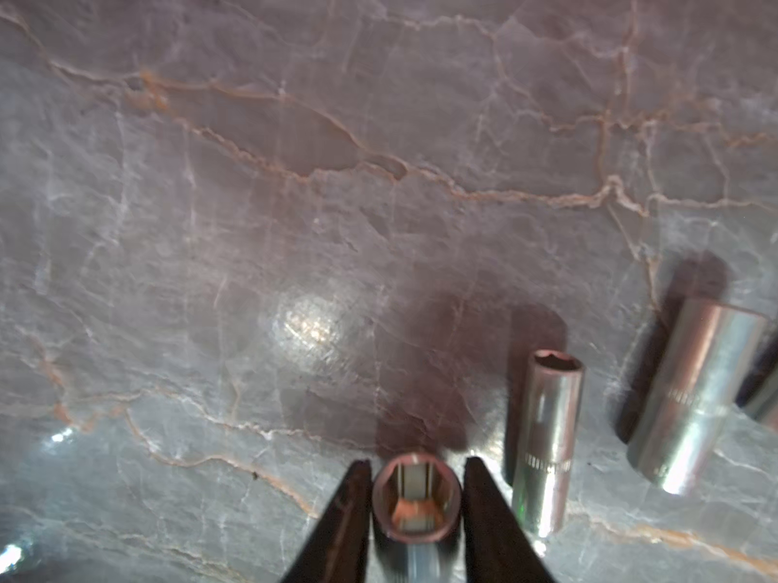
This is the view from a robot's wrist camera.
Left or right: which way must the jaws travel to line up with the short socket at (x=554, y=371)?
right
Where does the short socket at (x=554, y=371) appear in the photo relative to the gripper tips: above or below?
above
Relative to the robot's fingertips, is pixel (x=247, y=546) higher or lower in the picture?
lower
